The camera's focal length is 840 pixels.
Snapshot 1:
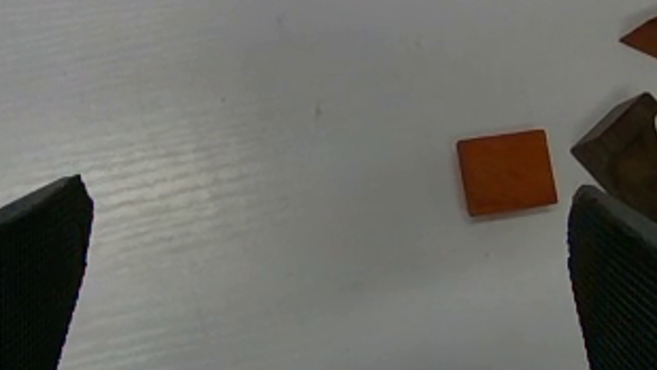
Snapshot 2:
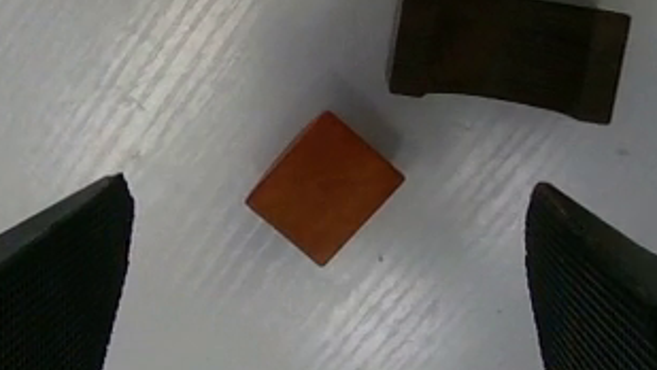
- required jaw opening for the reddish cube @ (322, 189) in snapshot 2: 3.6 cm
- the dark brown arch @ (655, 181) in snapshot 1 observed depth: 33.6 cm
